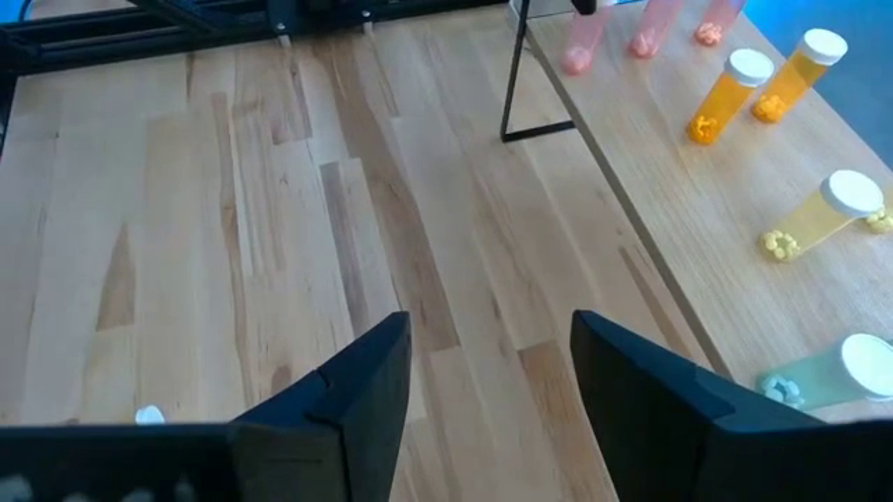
**Which answer, left or right, is the true side of the gripper where the white cap at (851, 193) sits in the camera view?
1. right
2. left**
1

**Which edge of the photo, right or left, is the white cap at (851, 193) farther from?
1. left
2. right**
1

**In a nearest-first ordering of the pink-bodied medicine bottle at (715, 23) and the white cap at (851, 193) by distance from the camera, would placing the white cap at (851, 193) first be correct or wrong?
1. wrong
2. correct**
2

**Which of the pink-bodied medicine bottle at (715, 23) or the white cap at (851, 193) would a ball rolled straight from the camera at constant speed take longer to hit, if aimed at each in turn?
1. the pink-bodied medicine bottle
2. the white cap**
1

